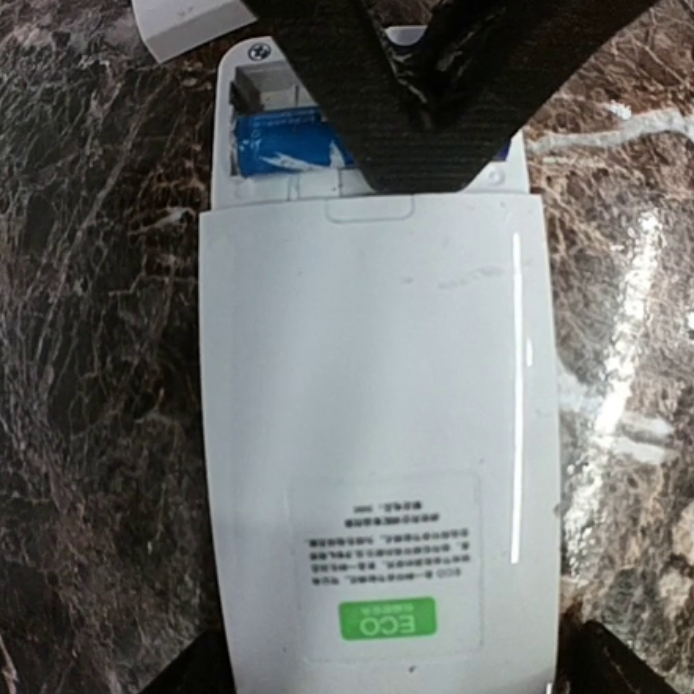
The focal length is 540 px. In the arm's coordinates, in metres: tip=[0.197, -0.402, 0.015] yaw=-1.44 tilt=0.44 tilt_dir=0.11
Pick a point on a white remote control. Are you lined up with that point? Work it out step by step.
White remote control: pixel (375, 466)
Going straight down, the gripper lands at: (404, 657)
Offset right in the picture: about -0.005 m
Offset up in the picture: about 0.040 m
Picture right, in the arm's axes = (cos(yaw), sin(yaw)) = (cos(-1.44), sin(-1.44)) = (0.130, -0.991)
Picture up, in the arm's axes = (-sin(yaw), cos(yaw)) = (0.991, 0.130)
Move = offset right * picture right + offset up * picture up = -0.005 * (0.130, -0.991) + 0.040 * (0.991, 0.130) = (0.039, 0.010) m
New position = tip + move = (0.197, -0.402) + (0.039, 0.010) = (0.236, -0.392) m
Length of the move = sqrt(0.039^2 + 0.010^2) = 0.040 m
Lined up (within 0.02 m)? 0.040 >= 0.02, so no
